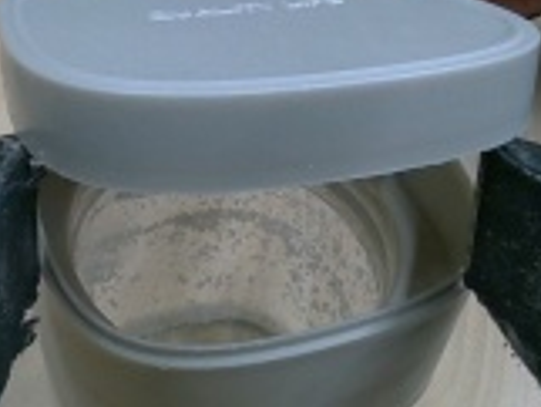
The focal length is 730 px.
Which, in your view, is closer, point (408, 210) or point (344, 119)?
point (344, 119)

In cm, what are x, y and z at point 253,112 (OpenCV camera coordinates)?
(-0.2, -0.9, 7.4)

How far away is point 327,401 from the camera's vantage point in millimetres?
95

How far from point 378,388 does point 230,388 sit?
2.2 centimetres

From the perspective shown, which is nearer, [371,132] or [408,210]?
[371,132]

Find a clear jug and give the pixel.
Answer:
[243,324]

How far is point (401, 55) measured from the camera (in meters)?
0.082

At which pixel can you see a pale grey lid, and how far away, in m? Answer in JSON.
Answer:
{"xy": [260, 65], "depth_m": 0.079}

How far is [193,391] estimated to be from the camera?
8.8 centimetres

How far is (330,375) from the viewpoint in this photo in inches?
3.64

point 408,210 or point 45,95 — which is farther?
point 408,210

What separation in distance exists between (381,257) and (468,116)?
25 millimetres

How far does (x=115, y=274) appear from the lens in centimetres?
9.9

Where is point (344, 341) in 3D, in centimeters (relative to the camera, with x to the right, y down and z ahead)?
(0.9, 1.6, 9.1)

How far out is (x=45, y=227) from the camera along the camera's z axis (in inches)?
3.70

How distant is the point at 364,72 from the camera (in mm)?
78

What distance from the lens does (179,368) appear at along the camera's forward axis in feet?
0.281

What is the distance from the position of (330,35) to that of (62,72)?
0.033 metres
